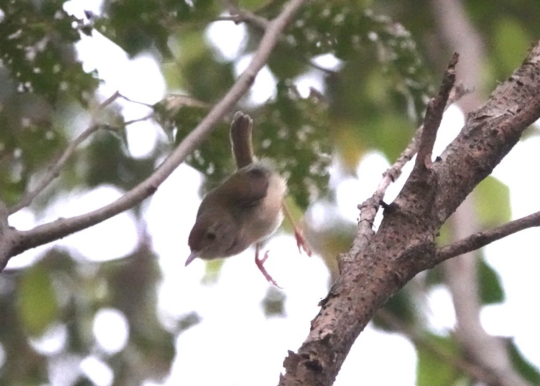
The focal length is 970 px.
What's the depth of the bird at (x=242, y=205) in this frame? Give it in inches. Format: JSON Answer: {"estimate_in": 24.1}
